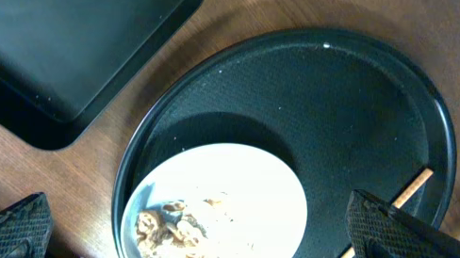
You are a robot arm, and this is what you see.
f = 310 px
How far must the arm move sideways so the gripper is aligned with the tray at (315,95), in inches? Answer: 4.4 inches right
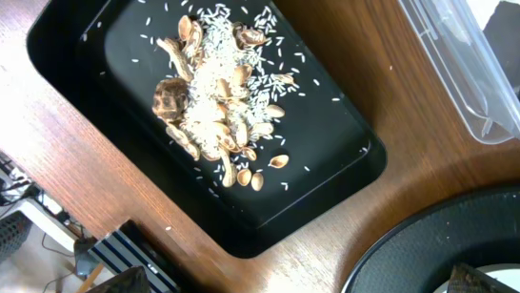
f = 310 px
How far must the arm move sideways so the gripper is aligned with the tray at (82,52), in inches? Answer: 8.0 inches left
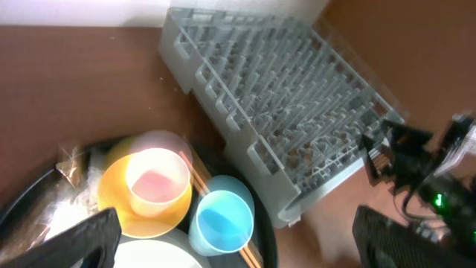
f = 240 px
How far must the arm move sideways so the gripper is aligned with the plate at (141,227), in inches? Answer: 4.8 inches left
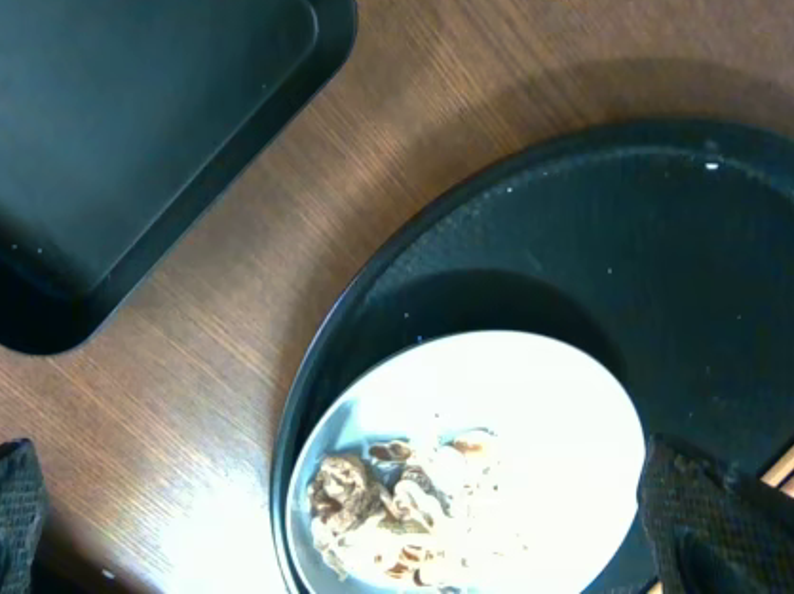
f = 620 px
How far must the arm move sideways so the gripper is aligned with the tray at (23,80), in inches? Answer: 5.0 inches left
